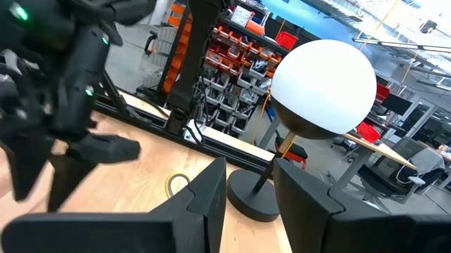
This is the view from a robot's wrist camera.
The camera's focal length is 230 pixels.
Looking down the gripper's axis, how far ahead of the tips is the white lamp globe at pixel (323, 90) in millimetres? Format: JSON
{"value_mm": 301}
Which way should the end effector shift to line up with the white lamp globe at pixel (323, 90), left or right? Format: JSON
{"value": "right"}
